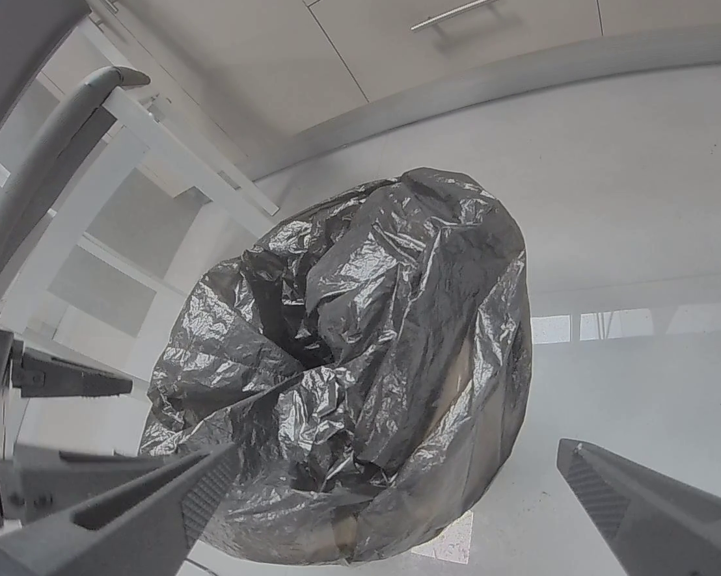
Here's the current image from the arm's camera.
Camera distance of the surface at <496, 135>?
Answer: 55.9 centimeters
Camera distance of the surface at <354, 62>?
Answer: 56.3 centimeters
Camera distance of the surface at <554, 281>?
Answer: 37.7 centimeters
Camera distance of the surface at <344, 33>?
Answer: 51.3 centimeters
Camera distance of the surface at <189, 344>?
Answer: 22.9 centimeters
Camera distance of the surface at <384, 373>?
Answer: 12.3 centimeters
